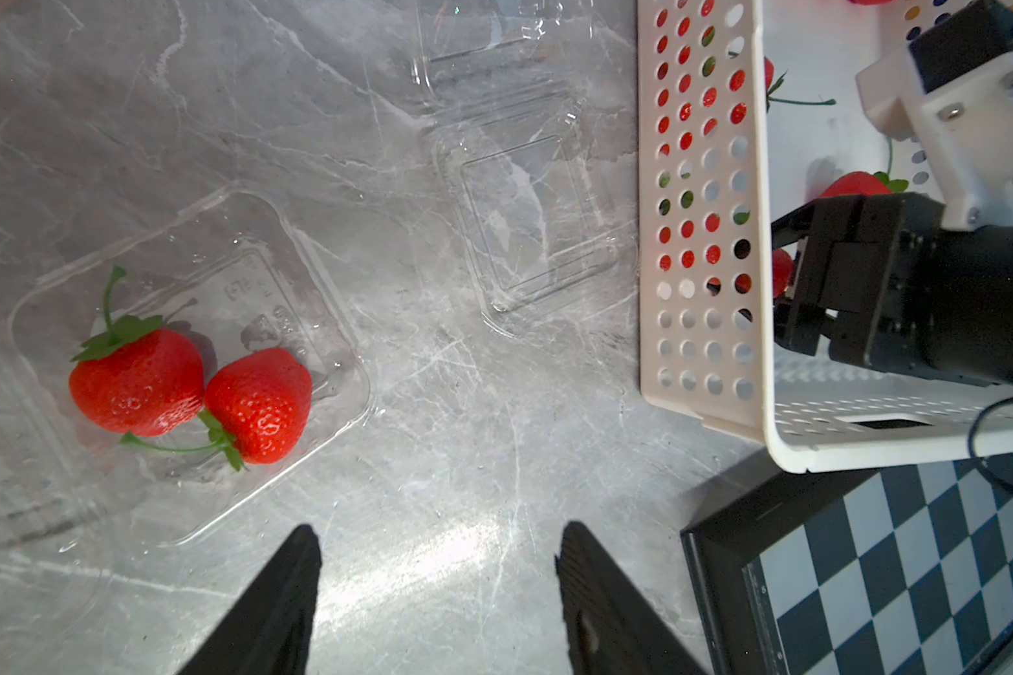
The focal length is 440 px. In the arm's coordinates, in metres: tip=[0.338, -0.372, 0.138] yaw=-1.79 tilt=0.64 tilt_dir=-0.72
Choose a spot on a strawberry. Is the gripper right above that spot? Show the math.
Strawberry: at (134, 381)
Spot straight below the gripper: (361, 435)
Error right in the picture ≈ -0.084 m
Error up in the picture ≈ 0.029 m
Picture right, in the arm's axes = (cos(yaw), sin(yaw)) = (cos(-1.79), sin(-1.79)) = (-0.217, -0.976)
Picture up, in the arm's axes = (-sin(yaw), cos(yaw)) = (0.976, -0.217)
Move = error right × picture right + error up × picture up = -0.084 × (-0.217, -0.976) + 0.029 × (0.976, -0.217) = (0.047, 0.076) m
Goal = tip + move = (0.338, -0.372) + (0.047, 0.076) = (0.385, -0.296) m
Length of the move = √(0.047² + 0.076²) = 0.089 m
Lined up (within 0.02 m)? 0.089 ≥ 0.02, so no
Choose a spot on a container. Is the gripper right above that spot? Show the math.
Container: at (225, 273)
Spot straight below the gripper: (361, 435)
Error right in the picture ≈ -0.062 m
Error up in the picture ≈ 0.070 m
Picture right, in the arm's axes = (cos(yaw), sin(yaw)) = (cos(-1.79), sin(-1.79)) = (-0.217, -0.976)
Picture up, in the arm's axes = (-sin(yaw), cos(yaw)) = (0.976, -0.217)
Move = error right × picture right + error up × picture up = -0.062 × (-0.217, -0.976) + 0.070 × (0.976, -0.217) = (0.082, 0.045) m
Goal = tip + move = (0.338, -0.372) + (0.082, 0.045) = (0.420, -0.327) m
Length of the move = √(0.082² + 0.045²) = 0.094 m
Lined up (within 0.02 m)? 0.094 ≥ 0.02, so no
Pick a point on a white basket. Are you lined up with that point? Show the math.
White basket: at (721, 344)
Spot straight below the gripper: (361, 435)
Error right in the picture ≈ 0.158 m
Error up in the picture ≈ 0.040 m
Picture right, in the arm's axes = (cos(yaw), sin(yaw)) = (cos(-1.79), sin(-1.79)) = (-0.217, -0.976)
Picture up, in the arm's axes = (-sin(yaw), cos(yaw)) = (0.976, -0.217)
Move = error right × picture right + error up × picture up = 0.158 × (-0.217, -0.976) + 0.040 × (0.976, -0.217) = (0.005, -0.163) m
Goal = tip + move = (0.338, -0.372) + (0.005, -0.163) = (0.343, -0.535) m
Length of the move = √(0.005² + (-0.163)²) = 0.163 m
Lined up (within 0.02 m)? 0.163 ≥ 0.02, so no
